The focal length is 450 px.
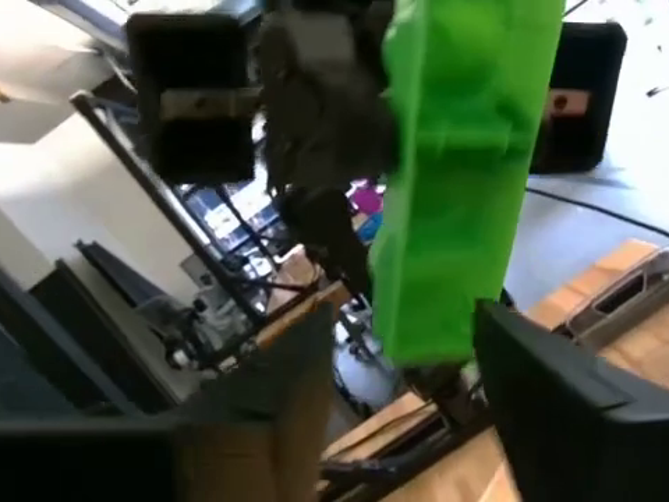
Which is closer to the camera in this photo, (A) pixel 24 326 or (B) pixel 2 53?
(A) pixel 24 326

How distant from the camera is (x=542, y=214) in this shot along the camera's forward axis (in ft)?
10.267

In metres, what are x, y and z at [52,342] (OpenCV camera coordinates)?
(-0.327, 0.106, 0.553)

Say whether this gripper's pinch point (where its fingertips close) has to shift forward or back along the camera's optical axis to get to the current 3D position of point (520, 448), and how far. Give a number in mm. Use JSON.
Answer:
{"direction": "back", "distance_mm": 27}

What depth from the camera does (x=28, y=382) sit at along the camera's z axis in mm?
2953

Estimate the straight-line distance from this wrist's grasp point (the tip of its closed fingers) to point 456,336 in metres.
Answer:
0.031

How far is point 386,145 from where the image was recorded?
0.116 meters

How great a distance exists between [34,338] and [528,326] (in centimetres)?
60.6

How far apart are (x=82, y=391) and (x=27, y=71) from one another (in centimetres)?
387.2

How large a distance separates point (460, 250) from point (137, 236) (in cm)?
420.0

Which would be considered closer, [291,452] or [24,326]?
[291,452]

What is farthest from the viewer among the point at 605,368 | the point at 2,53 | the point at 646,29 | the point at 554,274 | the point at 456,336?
the point at 646,29

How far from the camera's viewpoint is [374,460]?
24.56 inches

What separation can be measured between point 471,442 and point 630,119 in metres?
4.233

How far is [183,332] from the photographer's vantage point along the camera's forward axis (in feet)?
5.596

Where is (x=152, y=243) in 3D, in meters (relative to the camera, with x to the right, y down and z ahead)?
(-1.529, -0.065, 3.969)

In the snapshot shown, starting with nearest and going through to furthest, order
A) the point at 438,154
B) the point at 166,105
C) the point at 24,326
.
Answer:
the point at 438,154 < the point at 166,105 < the point at 24,326

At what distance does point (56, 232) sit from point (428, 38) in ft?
14.367

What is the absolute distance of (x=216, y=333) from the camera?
76.41 inches

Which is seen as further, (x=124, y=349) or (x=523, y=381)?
(x=124, y=349)

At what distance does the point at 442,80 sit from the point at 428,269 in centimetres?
4.9

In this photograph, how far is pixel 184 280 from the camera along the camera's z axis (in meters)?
3.999

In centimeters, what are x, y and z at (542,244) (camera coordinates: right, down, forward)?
(130.5, -3.9, 274.0)

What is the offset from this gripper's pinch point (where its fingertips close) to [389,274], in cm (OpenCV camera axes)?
(-0.3, -1.2, 2.0)

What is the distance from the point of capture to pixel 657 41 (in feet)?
11.995

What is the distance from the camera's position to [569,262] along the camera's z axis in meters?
2.385

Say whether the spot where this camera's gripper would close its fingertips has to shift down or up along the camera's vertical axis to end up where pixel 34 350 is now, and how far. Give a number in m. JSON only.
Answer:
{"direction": "down", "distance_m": 0.097}
